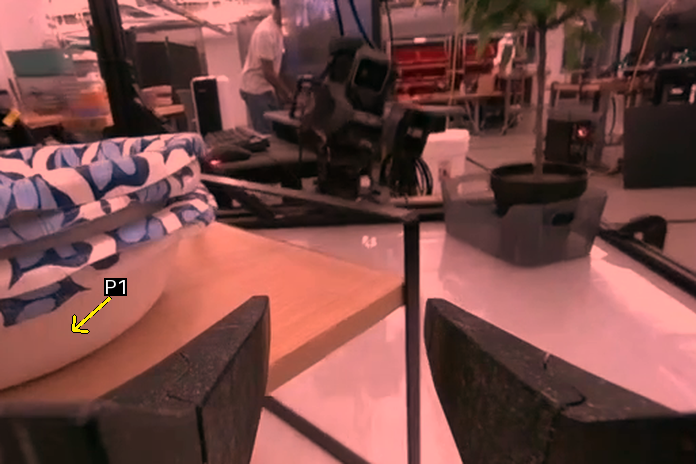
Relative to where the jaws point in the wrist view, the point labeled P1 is 1.1 inches down.
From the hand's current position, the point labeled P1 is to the left.
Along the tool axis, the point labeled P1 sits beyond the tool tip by 1.5 inches.
